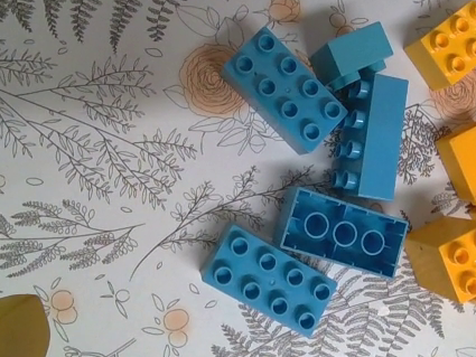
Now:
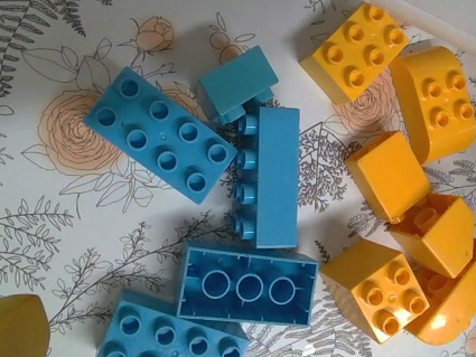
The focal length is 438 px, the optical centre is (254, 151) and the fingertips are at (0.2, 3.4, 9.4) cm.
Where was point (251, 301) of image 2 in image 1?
[345, 246]
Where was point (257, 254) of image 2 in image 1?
[355, 204]
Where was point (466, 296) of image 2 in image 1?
out of view
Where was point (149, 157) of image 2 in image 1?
[274, 104]
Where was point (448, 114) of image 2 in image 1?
out of view
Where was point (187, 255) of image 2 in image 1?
[295, 195]
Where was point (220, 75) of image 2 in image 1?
[344, 42]
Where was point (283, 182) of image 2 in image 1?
[388, 143]
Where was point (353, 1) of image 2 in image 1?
[458, 1]
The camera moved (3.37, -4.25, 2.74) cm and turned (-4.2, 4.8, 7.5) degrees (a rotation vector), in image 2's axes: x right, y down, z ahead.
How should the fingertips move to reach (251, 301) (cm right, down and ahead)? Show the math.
Match in image 1: (345, 246)
Lens distortion: small
Corrected for the turn = (345, 246) rotated by (4.2, -4.8, -7.5) degrees = (316, 202)
Shift in y = 202 - 301 = -99 px
Pixels from centre = 202 - 151 = 51 px
Depth = (focal length * move down - pixels from centre * move ahead) / shift = (438 * (-4.25) - 51 * 2.74) / (-99) = (-1861.5 - 139.74) / (-99) = -2001.24 / (-99) = 20.2 cm
Right of the camera = (x - centre x) * depth / focal length = (251 - 254) * 20.2 / 438 = -0.1 cm
Down from the camera = (y - centre y) * depth / focal length = (301 - 151) * 20.2 / 438 = 6.9 cm
From the fingertips = (right, down, depth) - fingertips = (-0.1, 6.9, 20.2) - (0.2, 3.4, 9.4) = (-0.3, 3.5, 10.8) cm
Between the fingers? no
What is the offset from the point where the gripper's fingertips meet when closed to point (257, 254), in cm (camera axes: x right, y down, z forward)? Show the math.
Match in image 1: (355, 204)
Lens distortion: small
Corrected for the turn = (355, 204) rotated by (4.2, -4.8, -7.5) degrees = (320, 160)
Shift in y = 160 - 254 = -94 px
Pixels from centre = 160 - 151 = 9 px
Depth = (focal length * move down - pixels from centre * move ahead) / shift = (438 * (-4.25) - 9 * 2.74) / (-94) = (-1861.5 - 24.66) / (-94) = -1886.16 / (-94) = 20.1 cm
Right of the camera = (x - centre x) * depth / focal length = (257 - 254) * 20.1 / 438 = 0.1 cm
Down from the camera = (y - centre y) * depth / focal length = (254 - 151) * 20.1 / 438 = 4.7 cm
From the fingertips = (right, down, depth) - fingertips = (0.1, 4.7, 20.1) - (0.2, 3.4, 9.4) = (-0.1, 1.3, 10.7) cm
Between the fingers? no
